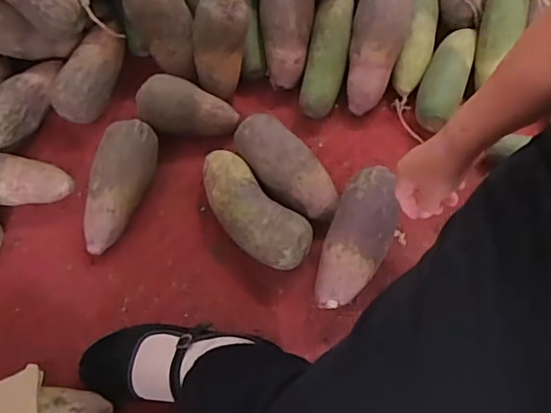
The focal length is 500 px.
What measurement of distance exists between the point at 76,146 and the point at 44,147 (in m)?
0.043

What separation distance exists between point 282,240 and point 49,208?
0.332m

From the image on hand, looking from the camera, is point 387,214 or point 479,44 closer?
point 387,214

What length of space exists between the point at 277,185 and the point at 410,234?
0.193m

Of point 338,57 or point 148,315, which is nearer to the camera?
point 148,315

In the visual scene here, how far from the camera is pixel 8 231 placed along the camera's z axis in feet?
2.225

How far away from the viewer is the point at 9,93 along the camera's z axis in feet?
2.226

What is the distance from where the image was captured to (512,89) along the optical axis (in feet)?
1.281

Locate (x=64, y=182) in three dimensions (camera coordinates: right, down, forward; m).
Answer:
(-0.281, -0.032, 0.664)

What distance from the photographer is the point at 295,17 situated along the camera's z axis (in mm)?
691

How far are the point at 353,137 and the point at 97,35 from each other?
39.2cm

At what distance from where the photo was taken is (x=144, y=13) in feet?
2.262

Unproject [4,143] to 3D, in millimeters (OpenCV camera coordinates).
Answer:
(-362, -84, 665)

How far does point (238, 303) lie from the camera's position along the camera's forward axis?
639 mm

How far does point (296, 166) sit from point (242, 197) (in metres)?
0.080

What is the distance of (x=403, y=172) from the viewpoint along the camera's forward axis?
52.8 centimetres

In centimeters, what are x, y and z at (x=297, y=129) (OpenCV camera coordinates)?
(3.2, -11.2, 73.1)

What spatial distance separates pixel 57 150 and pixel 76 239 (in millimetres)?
132

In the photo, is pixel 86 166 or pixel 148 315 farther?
pixel 86 166

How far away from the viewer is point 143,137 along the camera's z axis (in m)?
0.654

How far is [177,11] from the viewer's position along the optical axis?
2.253 feet
